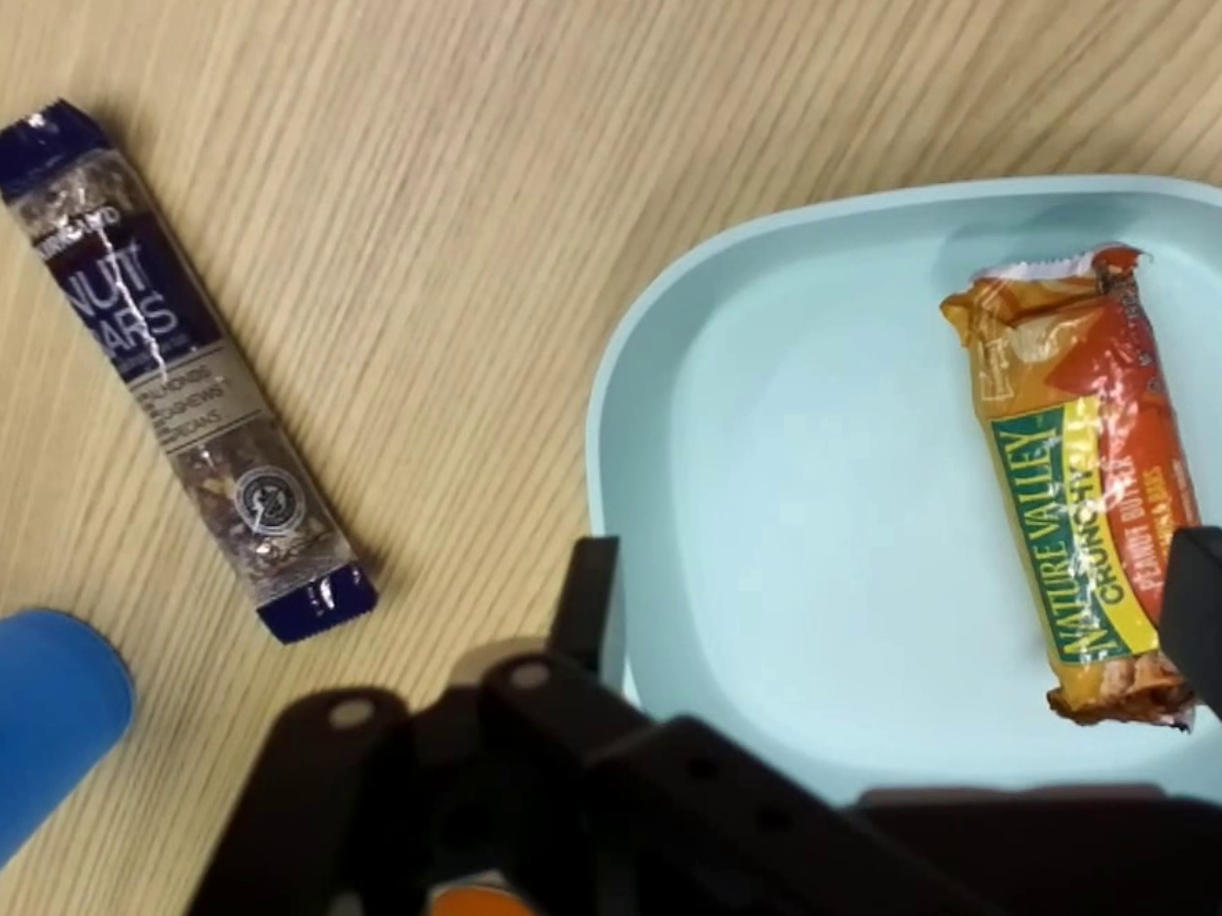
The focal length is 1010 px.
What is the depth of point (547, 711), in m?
0.11
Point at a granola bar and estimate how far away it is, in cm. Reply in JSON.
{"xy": [1075, 497], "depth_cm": 23.6}
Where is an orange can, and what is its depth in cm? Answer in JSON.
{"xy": [489, 912], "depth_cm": 34.2}
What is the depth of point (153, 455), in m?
0.33
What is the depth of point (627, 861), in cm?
9.7
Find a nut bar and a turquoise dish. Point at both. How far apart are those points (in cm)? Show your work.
Nut bar: at (179, 372), depth ≈ 28.8 cm
Turquoise dish: at (806, 497), depth ≈ 28.4 cm
Difference in the image plane ≈ 18.2 cm
Depth difference = 28.8 - 28.4 = 0.4 cm
Straight-line distance = sqrt(difference in the image plane^2 + depth difference^2) = sqrt(18.2^2 + 0.4^2) = 18.2 cm
